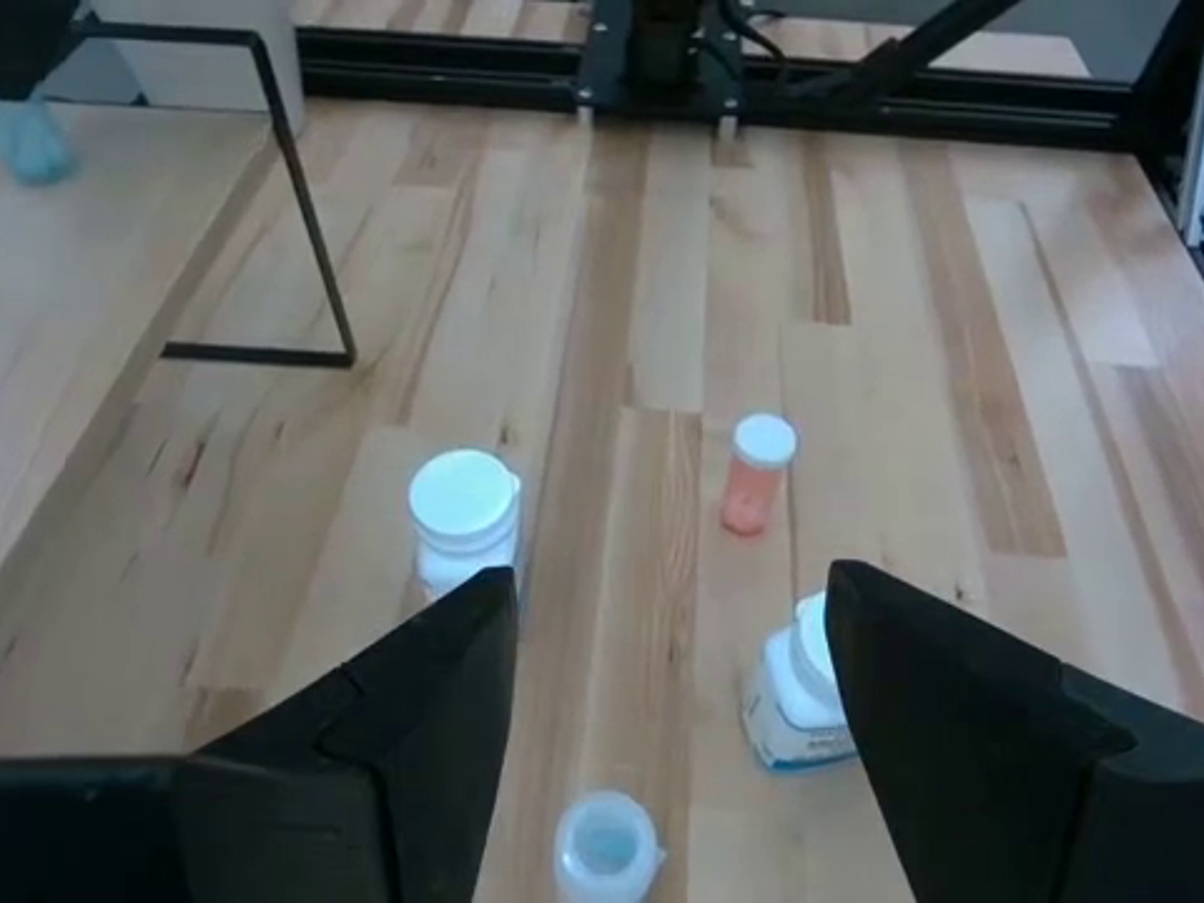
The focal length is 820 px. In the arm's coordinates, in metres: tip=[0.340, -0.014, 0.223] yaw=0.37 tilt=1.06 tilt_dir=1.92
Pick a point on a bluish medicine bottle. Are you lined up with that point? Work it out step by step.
Bluish medicine bottle: pixel (28, 139)
Where the gripper would land if lowered straight down: below the image
Gap right in the image ≈ -0.215 m
Gap up in the image ≈ 0.226 m
Image right, in the arm's axes = (cos(yaw), sin(yaw)) = (cos(0.37), sin(0.37)) = (0.932, 0.362)
Image up, in the arm's axes = (-sin(yaw), cos(yaw)) = (-0.362, 0.932)
Move = gap right × image right + gap up × image up = -0.215 × (0.932, 0.362) + 0.226 × (-0.362, 0.932) = (-0.282, 0.133) m
Goal = tip + move = (0.340, -0.014) + (-0.282, 0.133) = (0.058, 0.119) m
Distance to move = √((-0.282)² + 0.133²) = 0.312 m
Lined up (within 0.02 m)? 0.312 ≥ 0.02, so no
